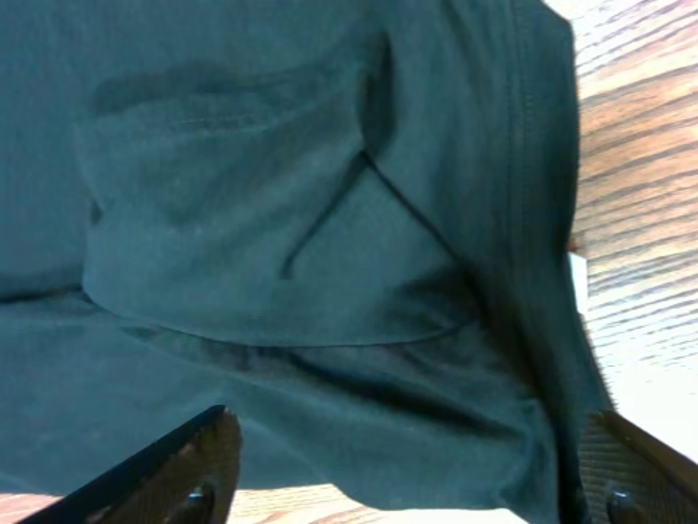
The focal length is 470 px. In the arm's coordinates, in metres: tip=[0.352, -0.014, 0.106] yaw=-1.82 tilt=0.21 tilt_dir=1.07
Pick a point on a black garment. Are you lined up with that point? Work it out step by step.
Black garment: at (307, 153)
Going straight down, the gripper lands at: (464, 246)
Gap right in the image ≈ -0.068 m
Gap up in the image ≈ 0.036 m
Image right, in the arm's axes = (cos(yaw), sin(yaw)) = (cos(-1.82), sin(-1.82)) = (-0.247, -0.969)
Image up, in the arm's axes = (-sin(yaw), cos(yaw)) = (0.969, -0.247)
Move = gap right * image right + gap up * image up = -0.068 * (-0.247, -0.969) + 0.036 * (0.969, -0.247) = (0.052, 0.057) m
Target = tip + move = (0.352, -0.014) + (0.052, 0.057) = (0.404, 0.043) m
Distance to move = sqrt(0.052^2 + 0.057^2) = 0.077 m
Lined up (within 0.02 m)? 0.077 >= 0.02, so no
